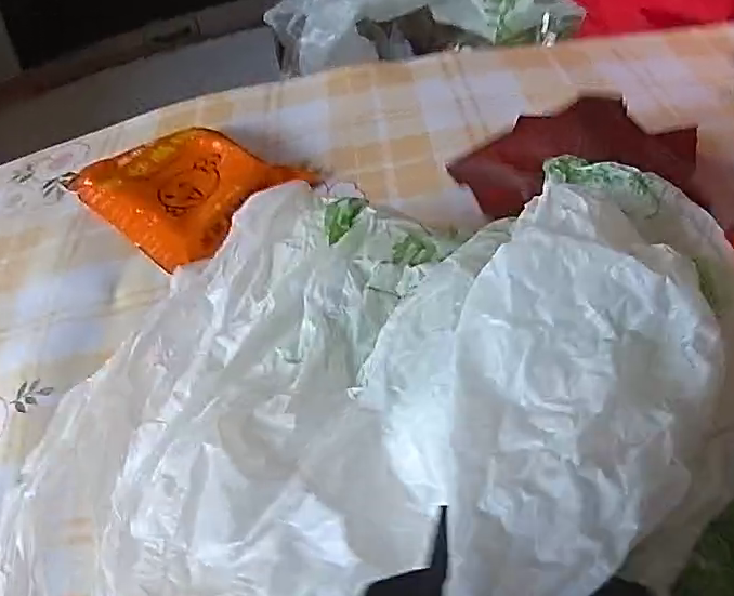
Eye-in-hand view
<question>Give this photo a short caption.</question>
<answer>Plastic bags and wrappers on a table</answer>
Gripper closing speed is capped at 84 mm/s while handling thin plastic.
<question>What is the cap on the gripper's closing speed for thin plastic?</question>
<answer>The closing speed is capped at 84 mm/s.</answer>
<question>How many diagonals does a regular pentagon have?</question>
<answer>A regular pentagon has five diagonals.</answer>
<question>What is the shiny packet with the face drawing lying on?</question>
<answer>It is lying on a checked cloth, next to a crumpled plastic bag.</answer>
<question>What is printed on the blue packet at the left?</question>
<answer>The packet is orange, not blue; it has a cartoon face and writing.</answer>
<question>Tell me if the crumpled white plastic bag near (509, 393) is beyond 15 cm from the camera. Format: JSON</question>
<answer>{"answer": false}</answer>
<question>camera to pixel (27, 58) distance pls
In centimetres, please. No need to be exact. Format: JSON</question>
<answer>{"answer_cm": 166}</answer>
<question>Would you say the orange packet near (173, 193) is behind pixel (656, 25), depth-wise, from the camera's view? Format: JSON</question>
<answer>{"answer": false}</answer>
